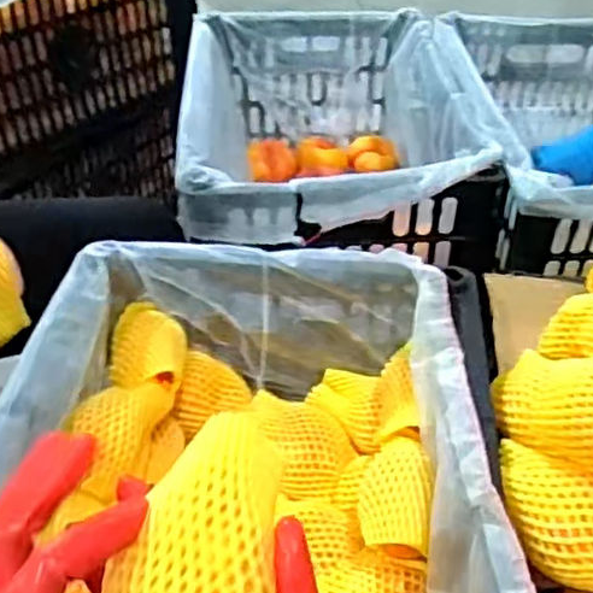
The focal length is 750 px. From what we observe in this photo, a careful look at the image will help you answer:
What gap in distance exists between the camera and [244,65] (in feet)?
3.798

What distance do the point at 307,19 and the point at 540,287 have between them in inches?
25.28

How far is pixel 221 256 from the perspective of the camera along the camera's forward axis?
66.0cm

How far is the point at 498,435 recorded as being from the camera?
53.8 cm

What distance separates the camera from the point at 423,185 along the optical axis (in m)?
0.758

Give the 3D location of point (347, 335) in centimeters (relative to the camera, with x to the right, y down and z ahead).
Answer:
(4.8, 3.6, 69.2)

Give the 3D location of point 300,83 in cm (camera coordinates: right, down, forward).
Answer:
(0.7, -34.1, 118.5)

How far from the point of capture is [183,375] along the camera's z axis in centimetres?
67.5

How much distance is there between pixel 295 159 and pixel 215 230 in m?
0.441

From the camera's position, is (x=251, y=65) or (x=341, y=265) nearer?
(x=341, y=265)

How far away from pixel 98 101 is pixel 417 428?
3.136ft

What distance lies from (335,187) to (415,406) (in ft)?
0.846

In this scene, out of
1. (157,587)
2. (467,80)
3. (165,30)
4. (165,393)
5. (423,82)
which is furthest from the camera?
(165,30)

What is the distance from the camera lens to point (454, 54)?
99.1 centimetres

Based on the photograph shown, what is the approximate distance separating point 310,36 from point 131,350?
69.4 cm

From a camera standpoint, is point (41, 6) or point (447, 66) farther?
point (41, 6)

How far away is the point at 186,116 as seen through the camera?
0.880 meters

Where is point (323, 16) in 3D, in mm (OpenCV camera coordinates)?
(42, -431, 1136)

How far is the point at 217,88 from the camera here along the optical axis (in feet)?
3.407

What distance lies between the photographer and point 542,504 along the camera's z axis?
482 mm

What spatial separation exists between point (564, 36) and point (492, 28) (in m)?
0.116

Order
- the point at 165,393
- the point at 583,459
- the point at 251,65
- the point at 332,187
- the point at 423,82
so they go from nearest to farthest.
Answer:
the point at 583,459 → the point at 165,393 → the point at 332,187 → the point at 423,82 → the point at 251,65
